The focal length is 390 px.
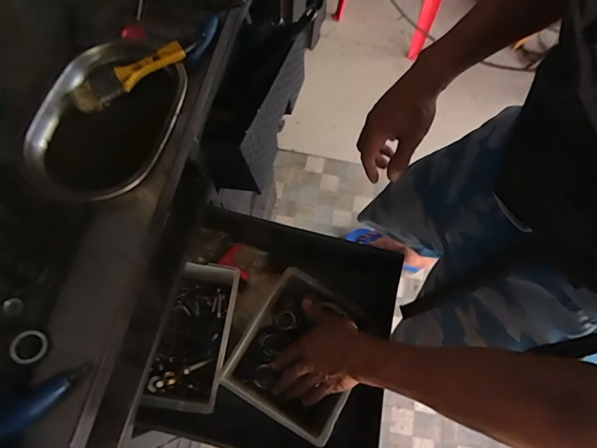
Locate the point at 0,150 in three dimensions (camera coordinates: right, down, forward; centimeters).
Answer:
(-33.0, -8.2, 42.9)

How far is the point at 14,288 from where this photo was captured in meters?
0.38

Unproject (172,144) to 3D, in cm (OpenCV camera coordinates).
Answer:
(-14.3, -9.0, 44.1)

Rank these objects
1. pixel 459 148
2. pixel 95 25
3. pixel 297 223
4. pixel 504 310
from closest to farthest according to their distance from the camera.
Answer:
1. pixel 504 310
2. pixel 95 25
3. pixel 459 148
4. pixel 297 223

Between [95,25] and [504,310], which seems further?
[95,25]

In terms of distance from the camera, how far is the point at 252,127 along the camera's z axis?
1.956 ft

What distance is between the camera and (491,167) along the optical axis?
51.7 centimetres

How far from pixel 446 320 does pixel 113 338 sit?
0.46 metres

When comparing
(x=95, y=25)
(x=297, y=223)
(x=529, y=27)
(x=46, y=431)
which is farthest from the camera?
(x=297, y=223)

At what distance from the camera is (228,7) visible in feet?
1.69

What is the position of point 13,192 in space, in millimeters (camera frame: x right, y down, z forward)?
(-302, -33, 410)

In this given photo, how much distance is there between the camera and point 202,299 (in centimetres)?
61.9

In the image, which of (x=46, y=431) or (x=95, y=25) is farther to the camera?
(x=95, y=25)

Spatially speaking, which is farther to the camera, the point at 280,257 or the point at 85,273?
the point at 280,257

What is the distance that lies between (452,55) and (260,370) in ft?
1.70

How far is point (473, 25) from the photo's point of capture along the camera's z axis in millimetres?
442

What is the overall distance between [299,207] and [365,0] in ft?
3.46

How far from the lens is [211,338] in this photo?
60.2 cm

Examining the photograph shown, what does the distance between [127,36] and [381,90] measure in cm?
126.4

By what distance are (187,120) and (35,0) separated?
10.68 inches

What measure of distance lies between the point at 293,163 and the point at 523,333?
1052 mm

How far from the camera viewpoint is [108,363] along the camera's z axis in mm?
366

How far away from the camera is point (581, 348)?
0.42m
